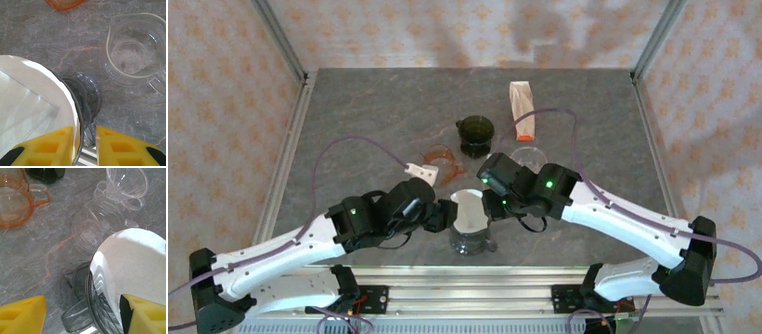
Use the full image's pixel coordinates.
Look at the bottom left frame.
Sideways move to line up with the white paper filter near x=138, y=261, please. 2 in to the right
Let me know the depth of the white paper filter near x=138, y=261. 6 in
